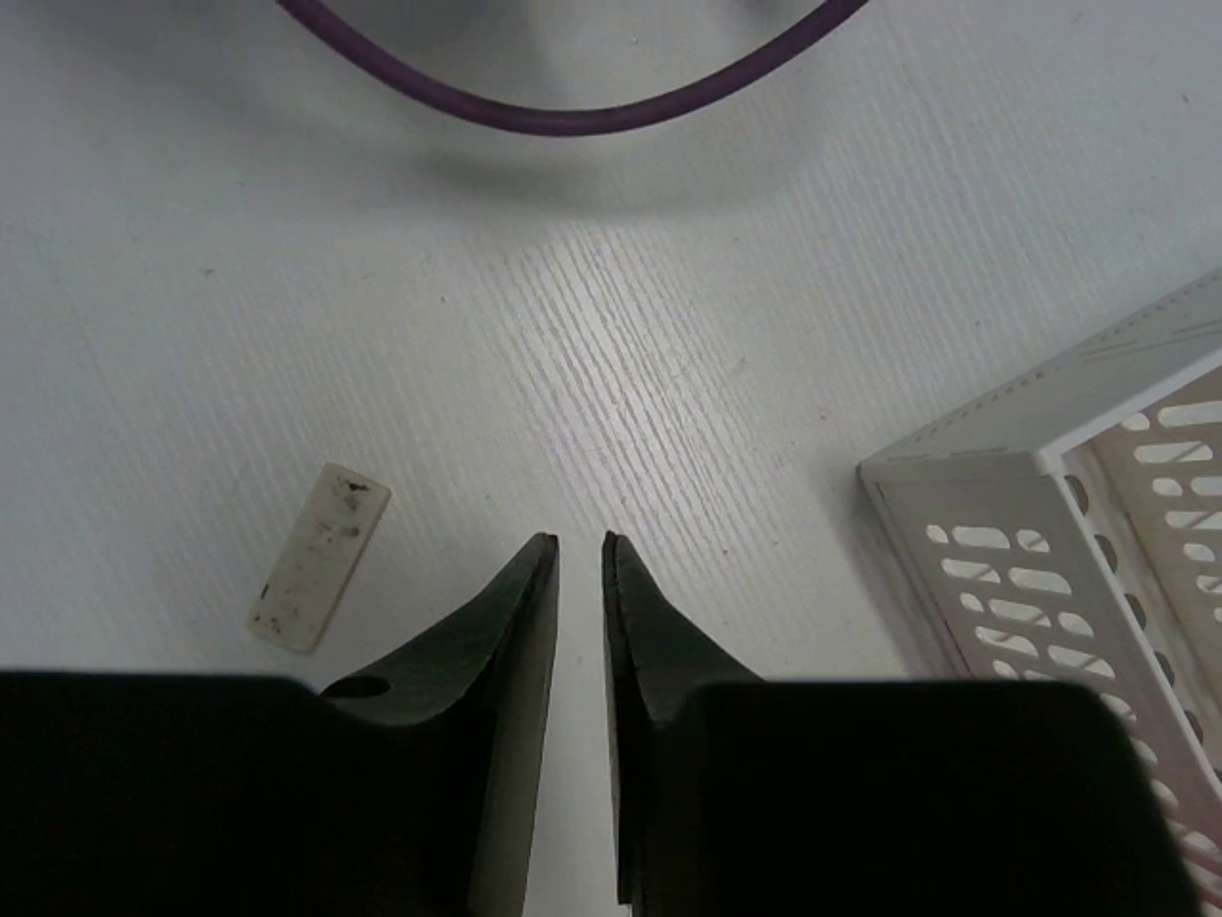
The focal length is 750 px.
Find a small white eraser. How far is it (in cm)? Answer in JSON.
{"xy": [333, 530], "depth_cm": 22.8}
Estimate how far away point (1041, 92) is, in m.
0.272
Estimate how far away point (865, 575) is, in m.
0.255
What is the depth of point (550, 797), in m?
0.234
